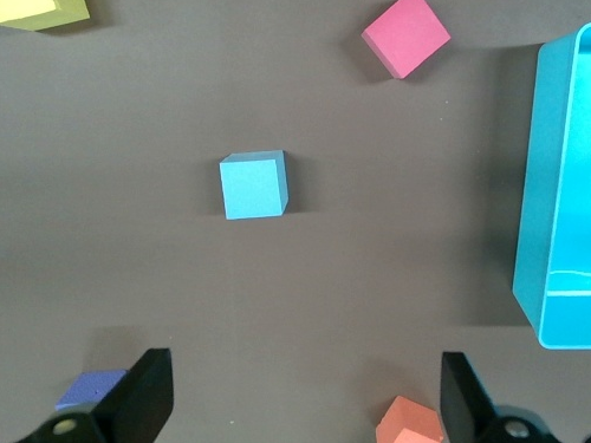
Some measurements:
Does moving the blue block located at 255,187 a short way to the left in the image take it farther from the pink cube located at 407,33?

yes

If the pink cube located at 407,33 and the blue block located at 255,187 traded places, would the pink cube located at 407,33 then be on the right or left of the blue block located at 255,187 in the photo?

left

Measuring distance in pixels from the image's bottom edge, which of the blue block located at 255,187 or the pink cube located at 407,33 is closer?

the blue block

Cropping slivers off the image's lower edge, which object is lost sooner, the pink cube located at 407,33 or the blue block located at 255,187?

the blue block

